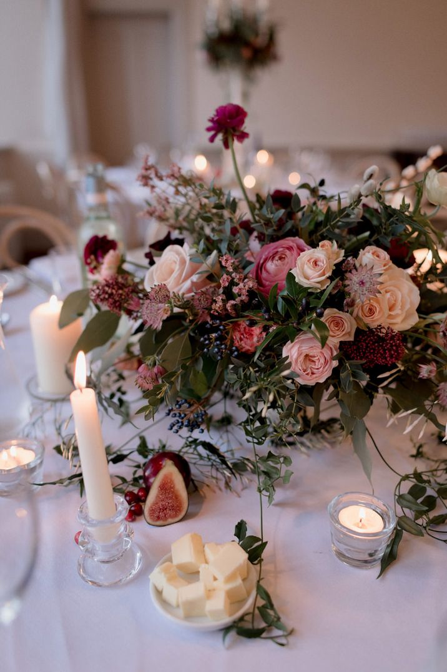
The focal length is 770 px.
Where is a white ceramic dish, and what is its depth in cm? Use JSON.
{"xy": [202, 620], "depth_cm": 62.9}
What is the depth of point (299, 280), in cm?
71.3
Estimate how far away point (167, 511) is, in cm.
75.9
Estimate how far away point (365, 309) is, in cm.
74.0
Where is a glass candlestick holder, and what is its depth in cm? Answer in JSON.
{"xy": [107, 547], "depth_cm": 68.2}
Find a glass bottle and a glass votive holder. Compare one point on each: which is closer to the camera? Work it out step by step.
Glass bottle: at (97, 215), depth ≈ 112.9 cm
Glass votive holder: at (360, 528), depth ≈ 71.1 cm
Depths: 71.1 < 112.9
Closer to the camera: glass votive holder
